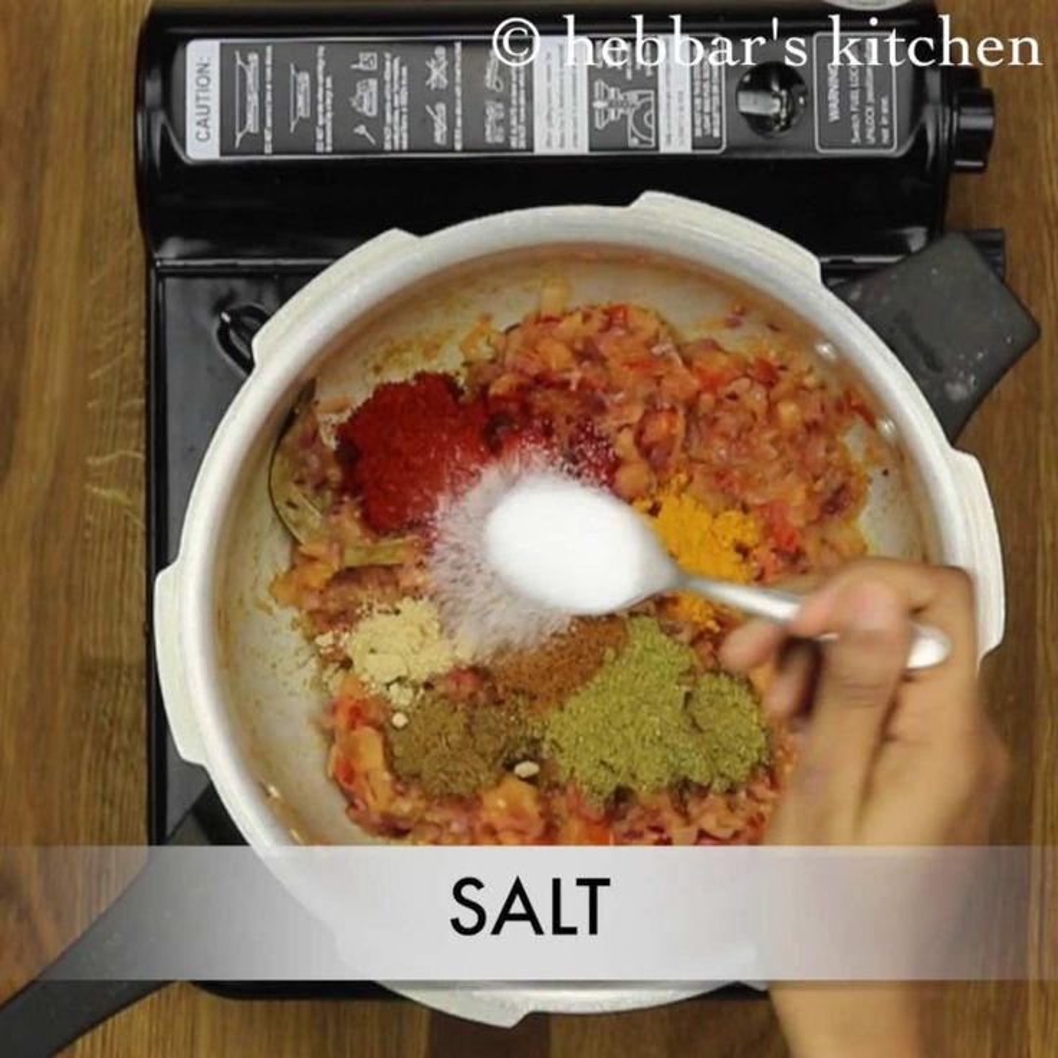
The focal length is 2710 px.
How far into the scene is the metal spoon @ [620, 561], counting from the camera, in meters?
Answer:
~0.741 meters
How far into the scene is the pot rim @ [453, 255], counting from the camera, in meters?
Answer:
~0.745 meters
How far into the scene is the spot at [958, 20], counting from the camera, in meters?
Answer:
~0.833 meters
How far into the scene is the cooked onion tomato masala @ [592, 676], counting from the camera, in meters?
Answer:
~0.764 meters
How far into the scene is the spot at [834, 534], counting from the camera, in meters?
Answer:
~0.784 meters
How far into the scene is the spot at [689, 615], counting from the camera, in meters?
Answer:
~0.767 meters
